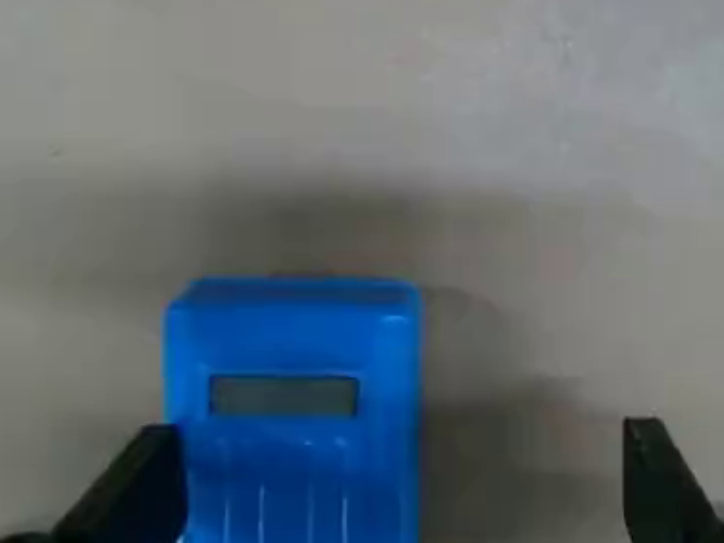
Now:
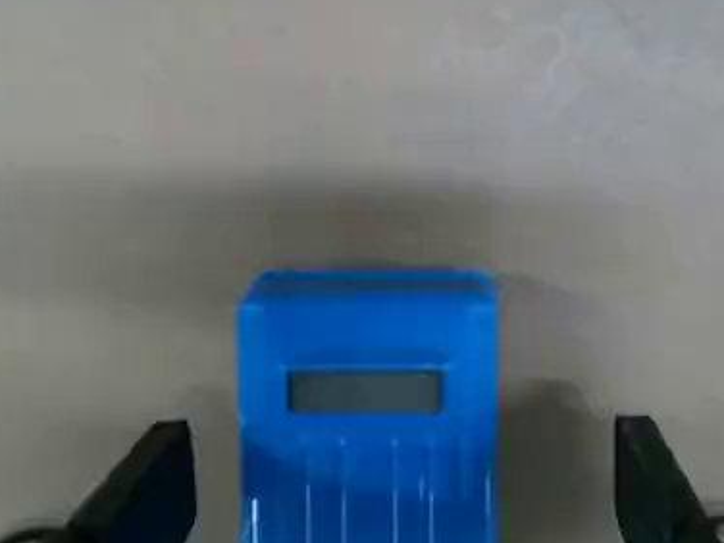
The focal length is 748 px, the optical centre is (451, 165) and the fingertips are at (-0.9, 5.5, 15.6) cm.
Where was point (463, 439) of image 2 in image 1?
[377, 444]
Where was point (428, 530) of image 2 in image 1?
[342, 532]
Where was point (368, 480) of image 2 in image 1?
[286, 482]
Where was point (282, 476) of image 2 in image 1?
[202, 477]
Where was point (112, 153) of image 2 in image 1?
[56, 156]
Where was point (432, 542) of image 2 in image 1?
out of view
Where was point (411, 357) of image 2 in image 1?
[327, 364]
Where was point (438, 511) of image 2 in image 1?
[352, 514]
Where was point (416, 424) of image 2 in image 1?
[332, 428]
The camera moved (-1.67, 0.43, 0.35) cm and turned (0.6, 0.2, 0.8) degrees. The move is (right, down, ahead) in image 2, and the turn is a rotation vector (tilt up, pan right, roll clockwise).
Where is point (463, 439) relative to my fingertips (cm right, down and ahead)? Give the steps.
Same point in image 1: (377, 444)
Lens distortion: small
With the camera's turn undone = (377, 444) rotated by (-0.6, -0.2, -0.8) degrees = (378, 454)
Parallax in x = 378 − 463 = -85 px
Pixels from centre = 378 − 451 = -73 px
Depth = (focal length × move right − pixels from centre × move ahead) / parallax = (748 × (-1.67) − (-73) × 0.35) / (-85) = (-1249.16 − (-25.55)) / (-85) = -1223.61 / (-85) = 14.4 cm
Right of the camera = (x − centre x) × depth / focal length = (463 − 451) × 14.4 / 748 = 0.2 cm
Down from the camera = (y − centre y) × depth / focal length = (439 − 165) × 14.4 / 748 = 5.3 cm
From the fingertips = (right, down, depth) − fingertips = (0.2, 5.3, 14.4) − (-0.9, 5.5, 15.6) = (1.1, -0.2, -1.2) cm
Between the fingers? yes
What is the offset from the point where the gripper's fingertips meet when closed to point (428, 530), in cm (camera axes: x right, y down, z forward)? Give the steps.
Same point in image 1: (342, 532)
Lens distortion: small
With the camera's turn undone = (342, 532) rotated by (-0.6, -0.2, -0.8) degrees = (344, 543)
Parallax in x = 344 − 428 = -84 px
Pixels from centre = 344 − 451 = -107 px
Depth = (focal length × move right − pixels from centre × move ahead) / parallax = (748 × (-1.67) − (-107) × 0.35) / (-84) = (-1249.16 − (-37.45)) / (-84) = -1211.71 / (-84) = 14.4 cm
Right of the camera = (x − centre x) × depth / focal length = (428 − 451) × 14.4 / 748 = -0.4 cm
Down from the camera = (y − centre y) × depth / focal length = (530 − 165) × 14.4 / 748 = 7.0 cm
From the fingertips = (right, down, depth) − fingertips = (-0.4, 7.0, 14.4) − (-0.9, 5.5, 15.6) = (0.5, 1.5, -1.2) cm
Between the fingers? maybe
